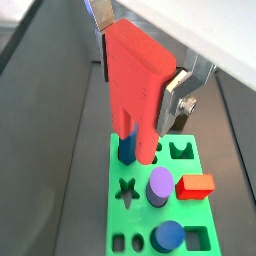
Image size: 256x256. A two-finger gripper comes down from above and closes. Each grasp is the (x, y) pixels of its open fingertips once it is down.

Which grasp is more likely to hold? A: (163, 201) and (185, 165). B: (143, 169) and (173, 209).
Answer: B

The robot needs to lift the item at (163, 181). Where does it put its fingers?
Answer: [[144, 175], [173, 201]]

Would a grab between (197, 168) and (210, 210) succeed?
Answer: Yes

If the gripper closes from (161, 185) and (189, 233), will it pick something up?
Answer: No

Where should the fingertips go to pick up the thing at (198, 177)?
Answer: [[179, 168], [207, 210]]

